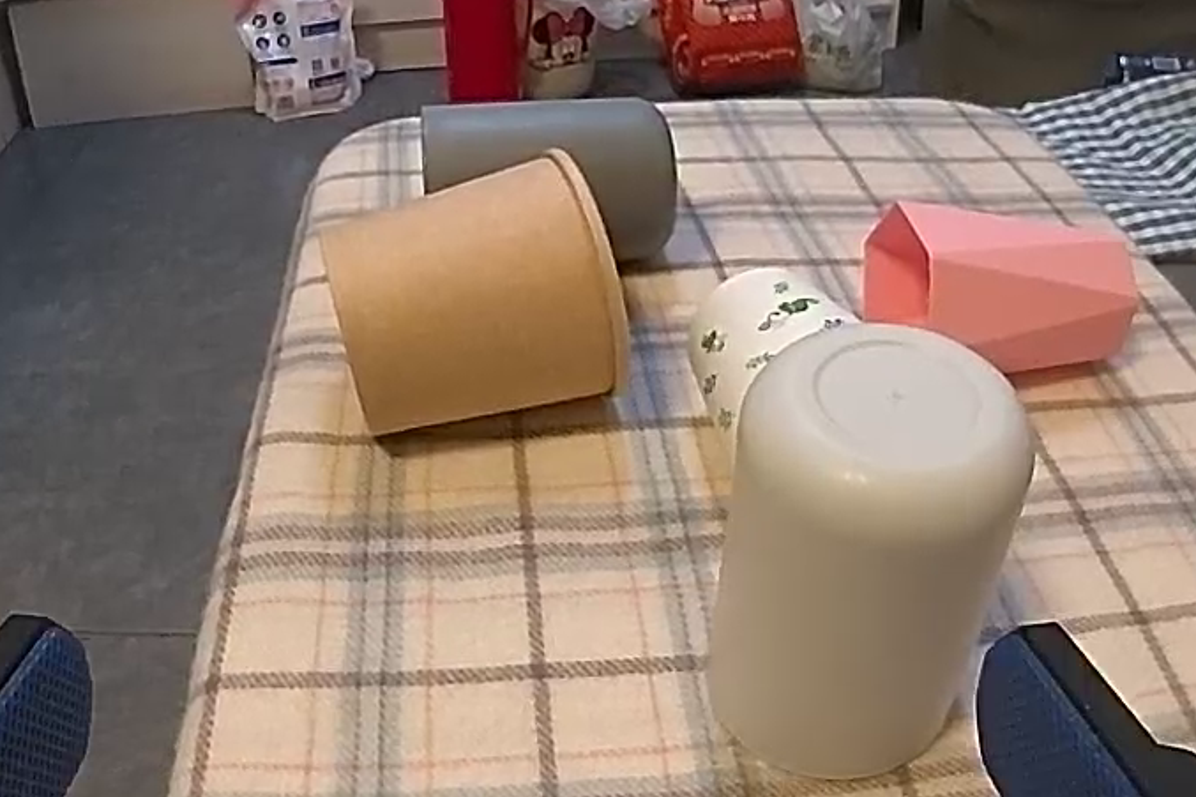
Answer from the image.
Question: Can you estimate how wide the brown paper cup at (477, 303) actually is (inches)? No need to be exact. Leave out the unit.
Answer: 4

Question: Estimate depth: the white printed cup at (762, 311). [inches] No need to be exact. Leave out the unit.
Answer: 13

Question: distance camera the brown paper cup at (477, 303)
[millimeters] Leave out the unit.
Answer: 345

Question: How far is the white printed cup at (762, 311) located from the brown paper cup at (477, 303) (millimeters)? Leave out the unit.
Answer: 90

